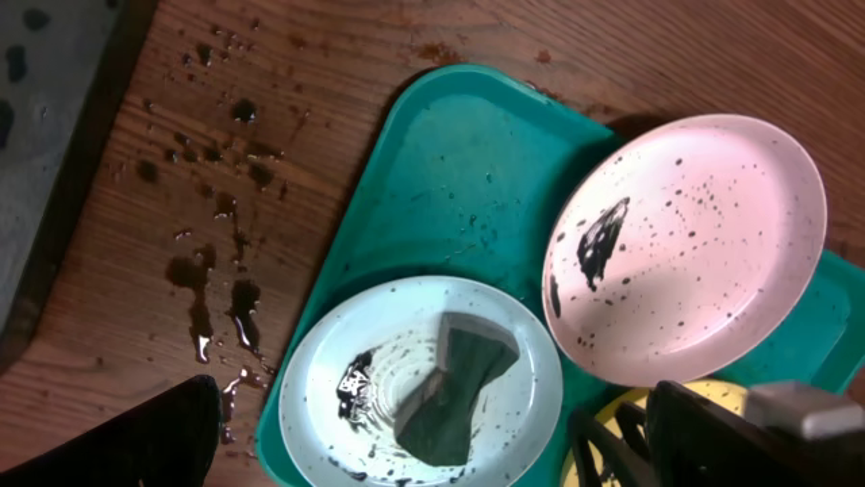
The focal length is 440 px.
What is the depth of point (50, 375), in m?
0.27
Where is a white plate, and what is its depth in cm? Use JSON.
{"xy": [689, 257], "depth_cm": 29.8}
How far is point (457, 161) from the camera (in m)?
0.27
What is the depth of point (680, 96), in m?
0.28
